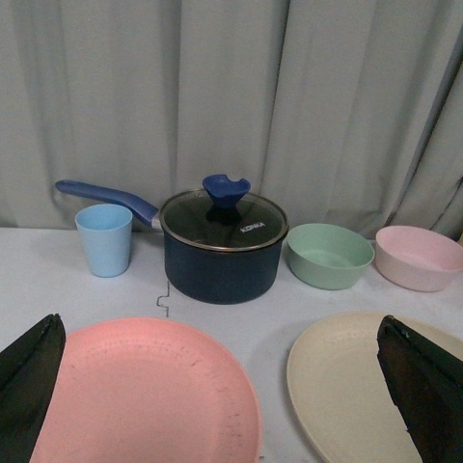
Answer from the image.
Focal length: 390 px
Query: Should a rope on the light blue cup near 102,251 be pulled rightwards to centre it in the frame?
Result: yes
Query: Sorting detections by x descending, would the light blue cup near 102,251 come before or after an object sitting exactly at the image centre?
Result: after
